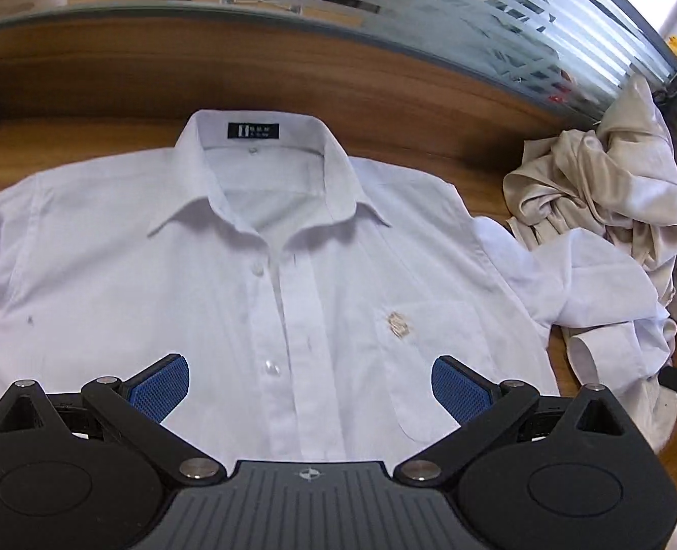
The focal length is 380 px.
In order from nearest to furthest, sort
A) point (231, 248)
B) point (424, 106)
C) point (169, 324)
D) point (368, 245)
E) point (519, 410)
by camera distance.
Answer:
point (519, 410), point (169, 324), point (231, 248), point (368, 245), point (424, 106)

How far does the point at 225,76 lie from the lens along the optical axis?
13.74 inches

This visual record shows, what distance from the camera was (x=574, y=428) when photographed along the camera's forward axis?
0.221ft

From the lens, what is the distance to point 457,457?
0.07m

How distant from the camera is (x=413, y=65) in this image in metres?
0.38

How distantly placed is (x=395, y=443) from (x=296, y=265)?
6.48 inches

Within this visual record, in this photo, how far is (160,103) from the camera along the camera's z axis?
35.5 centimetres

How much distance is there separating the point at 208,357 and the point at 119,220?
14.8 centimetres

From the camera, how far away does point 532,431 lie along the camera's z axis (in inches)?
3.30

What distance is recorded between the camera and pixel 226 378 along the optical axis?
0.813ft

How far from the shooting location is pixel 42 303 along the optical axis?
0.22 metres

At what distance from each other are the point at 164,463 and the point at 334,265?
275mm

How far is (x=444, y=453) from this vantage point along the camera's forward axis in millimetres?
66

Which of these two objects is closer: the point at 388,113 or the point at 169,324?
the point at 169,324

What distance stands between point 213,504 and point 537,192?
0.52 metres

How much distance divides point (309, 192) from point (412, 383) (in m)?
0.20

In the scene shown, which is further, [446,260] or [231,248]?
[446,260]

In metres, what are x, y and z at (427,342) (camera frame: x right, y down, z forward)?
(0.075, 0.056, 0.312)

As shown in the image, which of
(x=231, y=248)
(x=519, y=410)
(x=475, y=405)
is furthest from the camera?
(x=231, y=248)

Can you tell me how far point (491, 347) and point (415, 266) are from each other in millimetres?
107

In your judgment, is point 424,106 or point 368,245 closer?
point 368,245

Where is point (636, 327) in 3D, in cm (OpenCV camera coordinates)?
(40.2, 7.1, 39.3)

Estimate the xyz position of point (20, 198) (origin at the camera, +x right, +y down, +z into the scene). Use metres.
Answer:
(-0.299, -0.072, 0.260)
